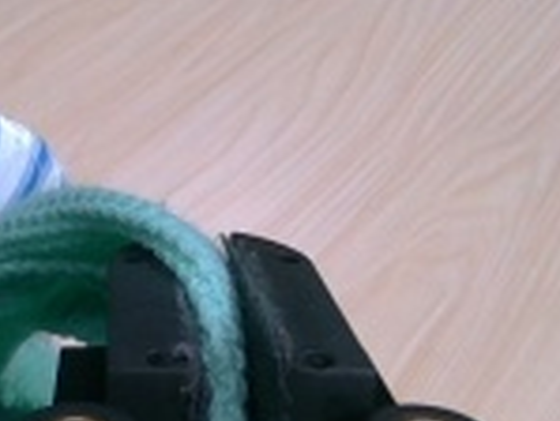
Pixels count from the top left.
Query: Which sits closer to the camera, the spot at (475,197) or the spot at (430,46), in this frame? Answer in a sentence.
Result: Checking the spot at (475,197) against the spot at (430,46), the one with less depth is the spot at (475,197).
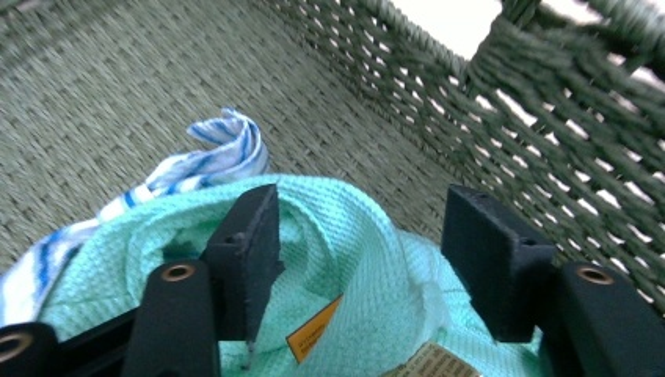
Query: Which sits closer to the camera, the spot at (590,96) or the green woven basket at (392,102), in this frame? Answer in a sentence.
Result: Checking the spot at (590,96) against the green woven basket at (392,102), the one with less depth is the spot at (590,96).
